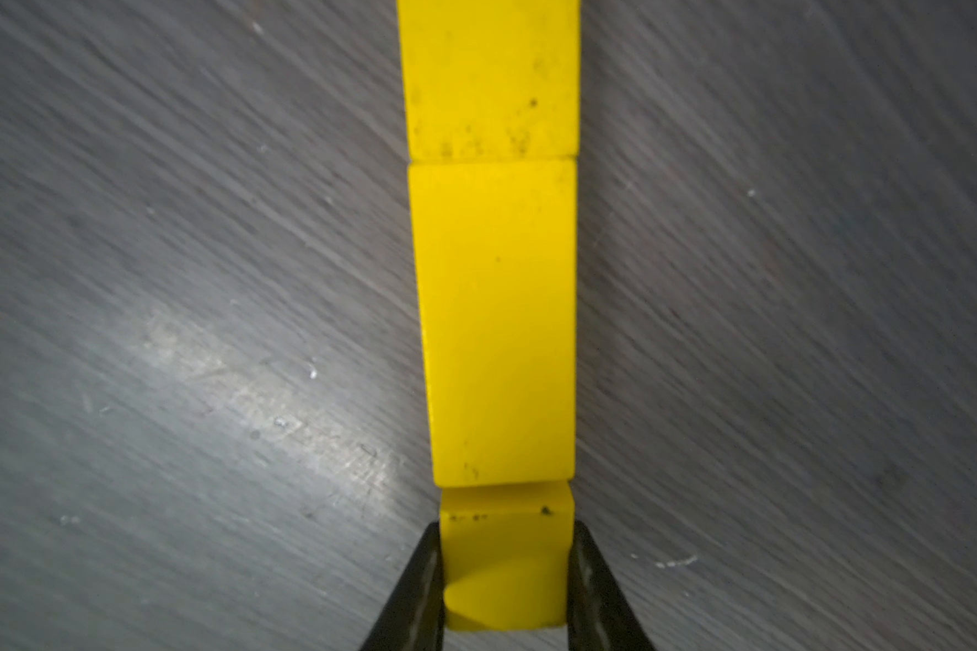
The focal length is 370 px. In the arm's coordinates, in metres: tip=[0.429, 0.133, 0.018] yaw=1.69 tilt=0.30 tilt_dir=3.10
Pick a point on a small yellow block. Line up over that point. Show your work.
Small yellow block: pixel (503, 544)
Where the gripper would land: (515, 538)
Gap right in the picture ≈ -0.003 m
Gap up in the picture ≈ 0.009 m
Picture right, in the arm's axes = (cos(yaw), sin(yaw)) = (cos(1.69), sin(1.69)) = (-0.119, 0.993)
Picture up, in the arm's axes = (-sin(yaw), cos(yaw)) = (-0.993, -0.119)
Move = gap right * picture right + gap up * picture up = -0.003 * (-0.119, 0.993) + 0.009 * (-0.993, -0.119) = (-0.009, -0.004) m
Goal = tip + move = (0.429, 0.133) + (-0.009, -0.004) = (0.420, 0.129) m
Length of the move = sqrt((-0.009)^2 + (-0.004)^2) = 0.010 m
Lined up to begin with (within 0.02 m)? 0.010 < 0.02, so yes
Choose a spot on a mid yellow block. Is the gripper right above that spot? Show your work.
Mid yellow block: pixel (499, 320)
Where the gripper would land: (515, 538)
Gap right in the picture ≈ -0.005 m
Gap up in the picture ≈ 0.055 m
Picture right, in the arm's axes = (cos(yaw), sin(yaw)) = (cos(1.69), sin(1.69)) = (-0.119, 0.993)
Picture up, in the arm's axes = (-sin(yaw), cos(yaw)) = (-0.993, -0.119)
Move = gap right * picture right + gap up * picture up = -0.005 * (-0.119, 0.993) + 0.055 * (-0.993, -0.119) = (-0.054, -0.012) m
Goal = tip + move = (0.429, 0.133) + (-0.054, -0.012) = (0.375, 0.121) m
Length of the move = sqrt((-0.054)^2 + (-0.012)^2) = 0.055 m
Lined up (within 0.02 m)? 0.055 >= 0.02, so no
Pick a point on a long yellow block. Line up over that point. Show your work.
Long yellow block: pixel (492, 74)
Where the gripper would land: (515, 538)
Gap right in the picture ≈ -0.006 m
Gap up in the picture ≈ 0.094 m
Picture right, in the arm's axes = (cos(yaw), sin(yaw)) = (cos(1.69), sin(1.69)) = (-0.119, 0.993)
Picture up, in the arm's axes = (-sin(yaw), cos(yaw)) = (-0.993, -0.119)
Move = gap right * picture right + gap up * picture up = -0.006 * (-0.119, 0.993) + 0.094 * (-0.993, -0.119) = (-0.093, -0.017) m
Goal = tip + move = (0.429, 0.133) + (-0.093, -0.017) = (0.336, 0.116) m
Length of the move = sqrt((-0.093)^2 + (-0.017)^2) = 0.095 m
Lined up to begin with (within 0.02 m)? 0.095 >= 0.02, so no
